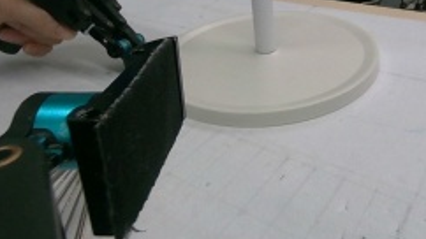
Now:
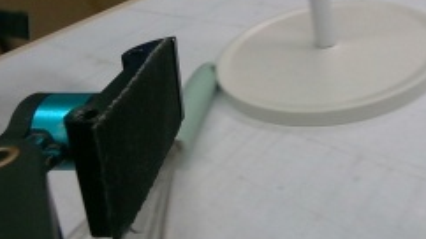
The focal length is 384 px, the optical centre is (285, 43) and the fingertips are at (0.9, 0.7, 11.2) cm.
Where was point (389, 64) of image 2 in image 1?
[324, 72]
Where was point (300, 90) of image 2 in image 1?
[236, 92]
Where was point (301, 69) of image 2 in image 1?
[239, 72]
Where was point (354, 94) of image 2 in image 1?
[288, 98]
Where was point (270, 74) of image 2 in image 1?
[208, 75]
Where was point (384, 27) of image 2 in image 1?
[322, 38]
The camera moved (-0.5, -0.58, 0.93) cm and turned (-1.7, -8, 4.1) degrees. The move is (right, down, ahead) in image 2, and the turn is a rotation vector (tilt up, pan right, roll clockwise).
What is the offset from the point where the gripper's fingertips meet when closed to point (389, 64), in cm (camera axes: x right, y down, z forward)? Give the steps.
Match in image 1: (324, 72)
Lens distortion: small
With the camera's turn undone = (324, 72) rotated by (1.7, 8, -4.1) degrees = (381, 56)
Shift in x = 381 - 389 = -8 px, too small to triangulate
Estimated depth: about 30.1 cm
Right of the camera = (x - centre x) * depth / focal length = (389 - 285) * 30.1 / 384 = 8.2 cm
Down from the camera = (y - centre y) * depth / focal length = (64 - 43) * 30.1 / 384 = 1.6 cm
Offset = (right, down, depth) - fingertips = (8.2, 1.6, 30.1) - (0.9, 0.7, 11.2) = (7.3, 0.9, 18.9) cm
Between the fingers? no
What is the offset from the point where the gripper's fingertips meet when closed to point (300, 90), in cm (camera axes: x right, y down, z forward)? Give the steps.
Match in image 1: (236, 92)
Lens distortion: small
With the camera's turn undone = (236, 92) rotated by (1.7, 8, -4.1) degrees = (293, 82)
Shift in y = 82 - 90 = -8 px, too small to triangulate
Estimated depth: about 29.3 cm
Right of the camera = (x - centre x) * depth / focal length = (300 - 285) * 29.3 / 384 = 1.1 cm
Down from the camera = (y - centre y) * depth / focal length = (90 - 43) * 29.3 / 384 = 3.6 cm
Offset = (right, down, depth) - fingertips = (1.1, 3.6, 29.3) - (0.9, 0.7, 11.2) = (0.2, 2.9, 18.1) cm
Between the fingers? no
